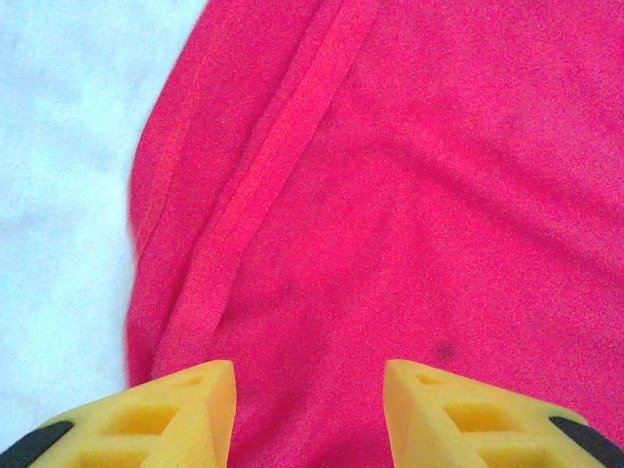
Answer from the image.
For the spot at pixel (464, 243) and the spot at pixel (134, 111), whose distance to the camera is larger?
The spot at pixel (464, 243) is more distant.

Is the spot at pixel (290, 99) nearer the camera than the spot at pixel (594, 284) is? (yes/no)
yes

Find the depth of the spot at pixel (59, 331). Measure in cm.
Approximately 18.6 cm.

Ranking the spot at pixel (574, 87) and the spot at pixel (347, 73) by distance from the camera, which comes out farther?
The spot at pixel (574, 87) is the more distant one.

